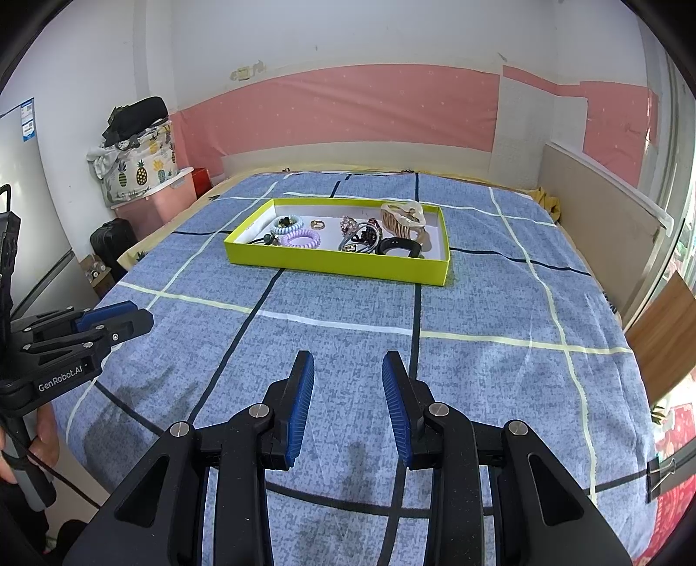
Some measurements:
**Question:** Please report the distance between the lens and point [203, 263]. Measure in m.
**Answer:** The depth of point [203, 263] is 0.343 metres.

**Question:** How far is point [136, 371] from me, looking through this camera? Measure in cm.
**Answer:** Point [136, 371] has a depth from the camera of 20.3 centimetres.

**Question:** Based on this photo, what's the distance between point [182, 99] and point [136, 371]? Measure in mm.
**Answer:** The 3D distance between point [182, 99] and point [136, 371] comes to 2103 millimetres.

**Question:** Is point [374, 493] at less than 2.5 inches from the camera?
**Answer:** no

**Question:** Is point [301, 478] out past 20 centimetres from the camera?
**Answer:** no

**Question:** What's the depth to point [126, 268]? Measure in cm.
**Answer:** The camera is separated from point [126, 268] by 93.7 centimetres.

